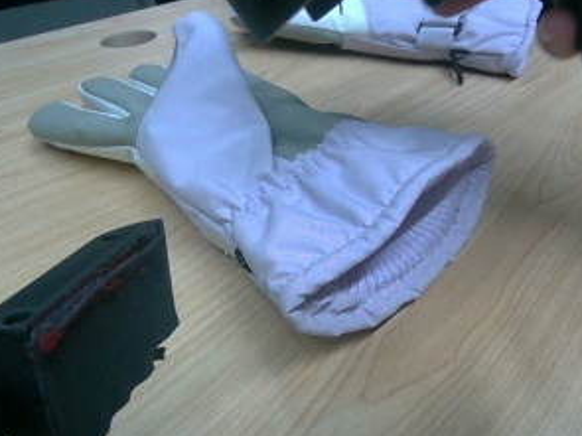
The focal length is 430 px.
The image puts the spot at pixel <129, 304> at a depth of 0.079 m.
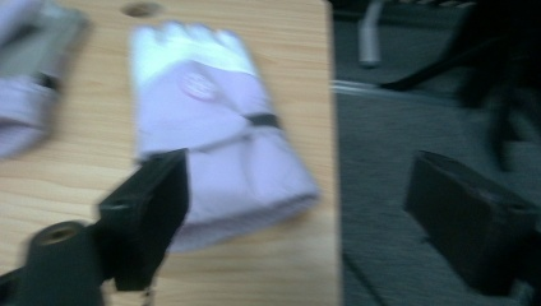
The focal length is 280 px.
The image puts the spot at pixel <217, 133> at a depth of 0.179 m.
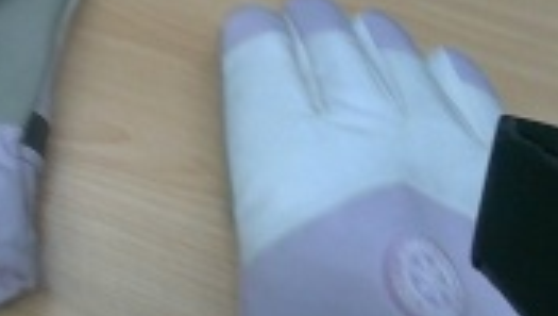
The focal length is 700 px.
The image puts the spot at pixel <518, 225> at a depth of 0.093 m.
